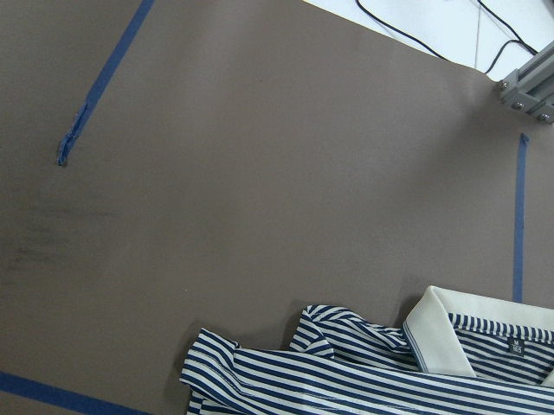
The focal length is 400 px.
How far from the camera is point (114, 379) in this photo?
25.7 cm

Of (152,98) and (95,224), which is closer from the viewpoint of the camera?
(95,224)

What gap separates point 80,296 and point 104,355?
0.138ft

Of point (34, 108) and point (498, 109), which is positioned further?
point (498, 109)

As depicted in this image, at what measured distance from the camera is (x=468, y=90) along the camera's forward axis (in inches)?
16.73

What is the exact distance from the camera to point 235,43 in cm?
37.2

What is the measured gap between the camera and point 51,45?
0.33m

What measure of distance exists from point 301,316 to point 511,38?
613mm

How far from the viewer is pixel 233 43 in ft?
1.22

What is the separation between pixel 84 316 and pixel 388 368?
215mm

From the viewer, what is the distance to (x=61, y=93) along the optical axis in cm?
31.4

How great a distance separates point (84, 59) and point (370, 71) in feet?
0.86

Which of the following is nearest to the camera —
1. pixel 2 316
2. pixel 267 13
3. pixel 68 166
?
pixel 2 316

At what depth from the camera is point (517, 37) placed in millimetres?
648

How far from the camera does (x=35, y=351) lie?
252mm

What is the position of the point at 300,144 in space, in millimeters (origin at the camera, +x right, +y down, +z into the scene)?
(20, -57, 352)

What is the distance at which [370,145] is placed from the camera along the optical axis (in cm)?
37.0

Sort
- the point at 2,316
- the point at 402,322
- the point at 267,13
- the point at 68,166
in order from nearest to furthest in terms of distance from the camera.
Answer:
the point at 2,316
the point at 68,166
the point at 402,322
the point at 267,13

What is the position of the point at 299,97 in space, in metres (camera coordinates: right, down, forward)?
(0.021, -0.103, 0.369)

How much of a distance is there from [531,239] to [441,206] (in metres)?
0.10

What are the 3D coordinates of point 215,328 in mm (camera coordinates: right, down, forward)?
(-44, 83, 283)

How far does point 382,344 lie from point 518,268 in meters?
0.16

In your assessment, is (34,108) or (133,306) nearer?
(133,306)
